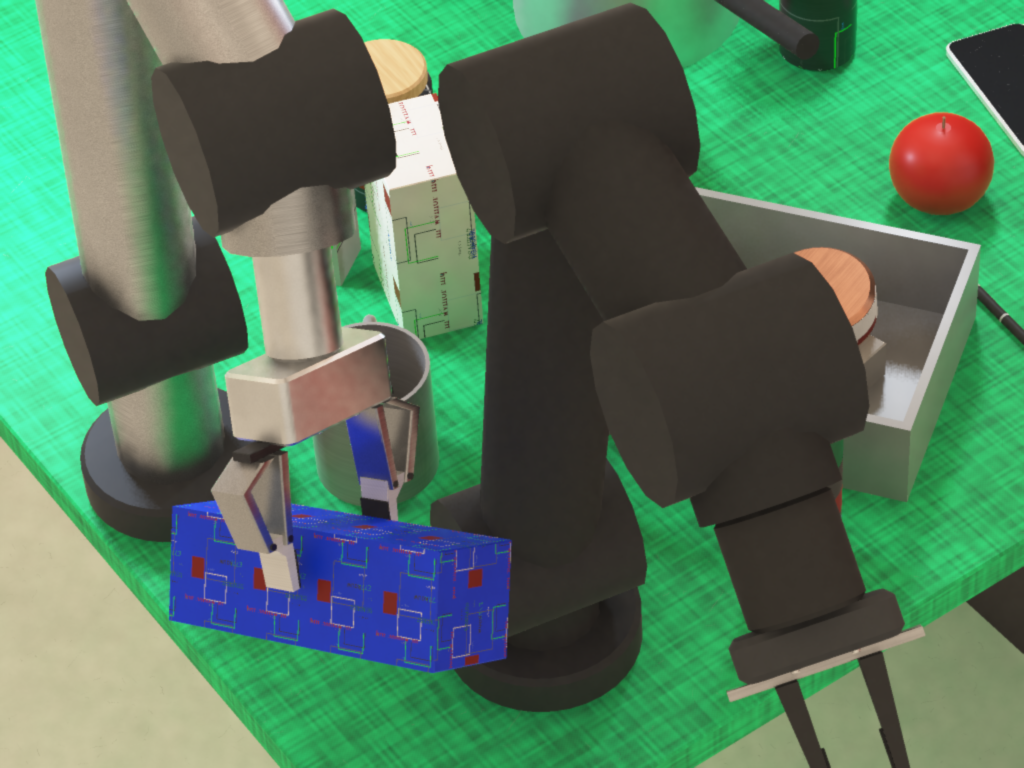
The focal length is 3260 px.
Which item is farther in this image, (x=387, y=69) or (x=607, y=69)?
(x=387, y=69)

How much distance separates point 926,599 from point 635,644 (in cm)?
21.3

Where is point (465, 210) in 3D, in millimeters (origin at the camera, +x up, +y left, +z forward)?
(129, 35, 2418)

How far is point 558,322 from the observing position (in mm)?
1927

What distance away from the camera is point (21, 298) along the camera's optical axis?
100.49 inches

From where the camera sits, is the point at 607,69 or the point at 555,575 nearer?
the point at 607,69

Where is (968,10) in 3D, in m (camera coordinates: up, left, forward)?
(0.314, -0.384, 2.738)

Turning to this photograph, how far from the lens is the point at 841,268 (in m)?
2.42

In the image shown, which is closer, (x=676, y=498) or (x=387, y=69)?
(x=676, y=498)

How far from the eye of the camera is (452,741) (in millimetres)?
2223

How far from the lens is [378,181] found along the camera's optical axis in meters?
2.42

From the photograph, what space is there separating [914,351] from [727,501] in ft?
2.53

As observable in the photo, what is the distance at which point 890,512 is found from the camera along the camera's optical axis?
234.8cm

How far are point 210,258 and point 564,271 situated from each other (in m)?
0.44

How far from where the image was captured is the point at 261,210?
1.87 m

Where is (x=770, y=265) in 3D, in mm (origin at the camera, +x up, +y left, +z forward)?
(63, -138, 1744)

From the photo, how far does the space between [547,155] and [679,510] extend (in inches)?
24.76

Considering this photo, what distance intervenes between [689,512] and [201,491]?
1.158 feet

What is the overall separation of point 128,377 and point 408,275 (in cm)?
28.3

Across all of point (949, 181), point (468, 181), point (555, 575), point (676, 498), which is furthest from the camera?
point (949, 181)

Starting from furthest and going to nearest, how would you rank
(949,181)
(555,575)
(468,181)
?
(949,181), (555,575), (468,181)

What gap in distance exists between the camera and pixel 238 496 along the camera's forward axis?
6.212ft

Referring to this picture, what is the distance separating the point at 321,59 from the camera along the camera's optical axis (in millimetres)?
1861
